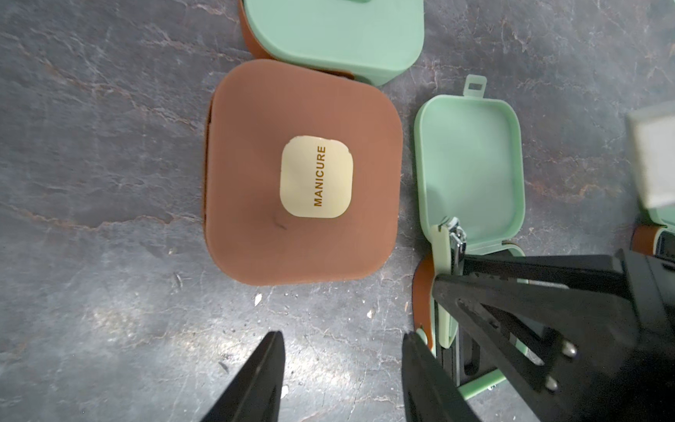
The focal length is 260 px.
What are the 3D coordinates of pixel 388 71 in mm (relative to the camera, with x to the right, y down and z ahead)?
(30, -78, 151)

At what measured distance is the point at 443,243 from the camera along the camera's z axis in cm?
15.5

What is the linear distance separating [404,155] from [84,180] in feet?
0.604

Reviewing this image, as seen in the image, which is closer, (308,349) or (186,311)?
(186,311)

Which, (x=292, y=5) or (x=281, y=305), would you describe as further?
(x=281, y=305)

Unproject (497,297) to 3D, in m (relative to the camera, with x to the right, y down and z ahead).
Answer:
(0.080, 0.040, 0.130)

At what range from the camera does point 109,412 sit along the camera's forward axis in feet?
0.441

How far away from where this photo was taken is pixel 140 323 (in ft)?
0.448

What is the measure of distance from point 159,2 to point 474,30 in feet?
0.729

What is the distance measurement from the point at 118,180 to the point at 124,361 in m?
0.086

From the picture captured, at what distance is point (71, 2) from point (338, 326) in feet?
0.701

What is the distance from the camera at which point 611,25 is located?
0.283 m

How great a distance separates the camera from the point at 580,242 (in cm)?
28.4

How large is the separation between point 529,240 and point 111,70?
1.096 ft

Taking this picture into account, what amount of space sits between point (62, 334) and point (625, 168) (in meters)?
0.531

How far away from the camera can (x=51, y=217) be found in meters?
0.121

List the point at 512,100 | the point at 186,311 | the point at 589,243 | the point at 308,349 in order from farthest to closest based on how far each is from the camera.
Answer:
the point at 589,243
the point at 512,100
the point at 308,349
the point at 186,311

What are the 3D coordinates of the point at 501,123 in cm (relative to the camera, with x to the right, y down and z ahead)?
(14.6, -7.3, 22.7)

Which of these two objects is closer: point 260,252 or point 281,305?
point 260,252

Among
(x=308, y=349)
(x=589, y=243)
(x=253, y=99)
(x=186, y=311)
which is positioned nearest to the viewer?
(x=253, y=99)

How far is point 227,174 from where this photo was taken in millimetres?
121

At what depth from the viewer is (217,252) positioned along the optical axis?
0.122 meters

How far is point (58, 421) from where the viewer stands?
12.7cm
